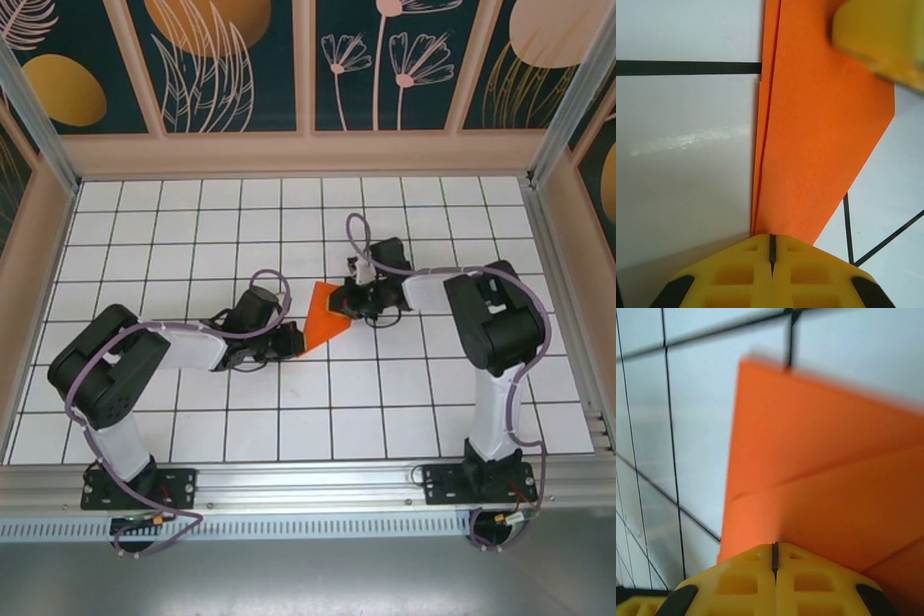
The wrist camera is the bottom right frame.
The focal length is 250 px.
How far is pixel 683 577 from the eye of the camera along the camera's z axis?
19.1 cm

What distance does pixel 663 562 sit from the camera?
0.225 m

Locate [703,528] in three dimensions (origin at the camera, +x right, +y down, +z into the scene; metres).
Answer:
(-0.039, 0.039, 0.148)

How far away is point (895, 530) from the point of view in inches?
2.37

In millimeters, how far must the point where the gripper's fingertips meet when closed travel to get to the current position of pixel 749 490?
27

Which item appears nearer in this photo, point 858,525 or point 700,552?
point 858,525

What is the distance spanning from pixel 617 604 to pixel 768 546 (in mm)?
137

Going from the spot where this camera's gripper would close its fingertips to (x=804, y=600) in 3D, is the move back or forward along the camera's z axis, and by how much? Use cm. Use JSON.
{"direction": "back", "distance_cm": 3.6}

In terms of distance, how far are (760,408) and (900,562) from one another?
61 millimetres

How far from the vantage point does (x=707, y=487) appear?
0.441 ft

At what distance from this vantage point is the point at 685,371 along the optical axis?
5.17 inches

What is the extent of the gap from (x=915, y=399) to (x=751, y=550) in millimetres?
63

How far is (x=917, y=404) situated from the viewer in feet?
0.176

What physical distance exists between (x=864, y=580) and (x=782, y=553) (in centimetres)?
2.6

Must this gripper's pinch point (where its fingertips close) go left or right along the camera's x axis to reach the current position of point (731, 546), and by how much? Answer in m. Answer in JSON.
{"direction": "left", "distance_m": 0.020}

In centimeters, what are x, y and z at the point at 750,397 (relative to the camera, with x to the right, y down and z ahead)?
(-0.7, -2.2, 8.8)

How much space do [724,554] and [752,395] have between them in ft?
0.266

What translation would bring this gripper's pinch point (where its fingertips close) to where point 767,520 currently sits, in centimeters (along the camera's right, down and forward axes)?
(-0.3, -1.3, 0.2)

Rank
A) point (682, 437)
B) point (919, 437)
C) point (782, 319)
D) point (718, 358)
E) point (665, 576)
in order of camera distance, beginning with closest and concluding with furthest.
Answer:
1. point (919, 437)
2. point (782, 319)
3. point (718, 358)
4. point (682, 437)
5. point (665, 576)

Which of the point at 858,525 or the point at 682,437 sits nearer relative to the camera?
the point at 858,525

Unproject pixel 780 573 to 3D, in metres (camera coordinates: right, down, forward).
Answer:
(0.003, 0.030, 0.068)

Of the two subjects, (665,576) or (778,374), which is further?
(665,576)

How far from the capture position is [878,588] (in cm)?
6.2

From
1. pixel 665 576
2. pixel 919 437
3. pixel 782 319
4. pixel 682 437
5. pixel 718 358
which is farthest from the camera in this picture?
pixel 665 576

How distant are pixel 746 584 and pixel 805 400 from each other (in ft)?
0.180

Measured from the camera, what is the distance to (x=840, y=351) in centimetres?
6.5

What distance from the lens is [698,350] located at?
0.386ft
